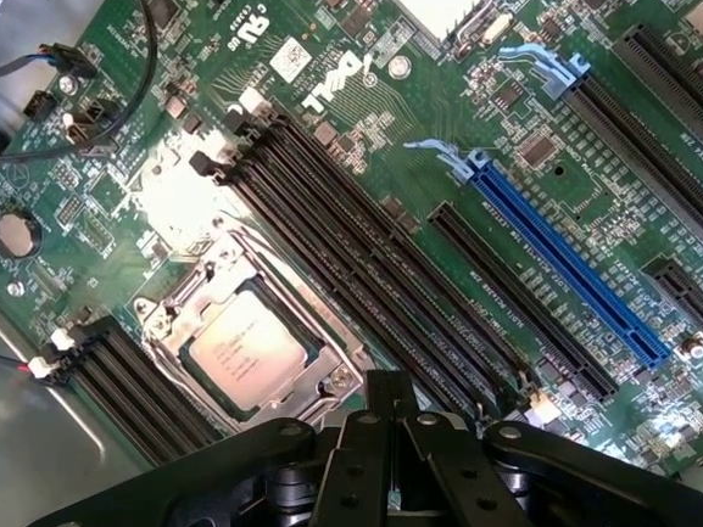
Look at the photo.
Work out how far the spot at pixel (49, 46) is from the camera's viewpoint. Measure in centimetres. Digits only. 18.4
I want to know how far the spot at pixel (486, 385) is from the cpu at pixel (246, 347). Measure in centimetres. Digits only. 9.6
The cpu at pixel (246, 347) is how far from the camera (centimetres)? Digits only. 19.7
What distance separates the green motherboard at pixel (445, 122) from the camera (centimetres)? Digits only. 17.1
